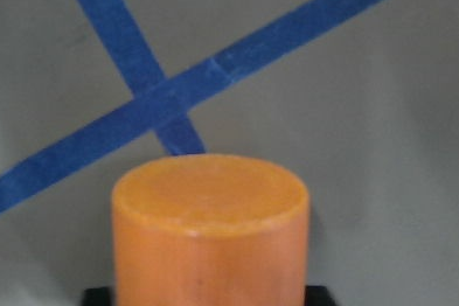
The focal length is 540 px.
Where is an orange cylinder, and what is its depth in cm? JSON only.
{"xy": [209, 225], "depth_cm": 10.5}
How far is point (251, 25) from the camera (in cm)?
14.3
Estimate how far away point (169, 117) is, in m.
0.146
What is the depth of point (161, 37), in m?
0.140
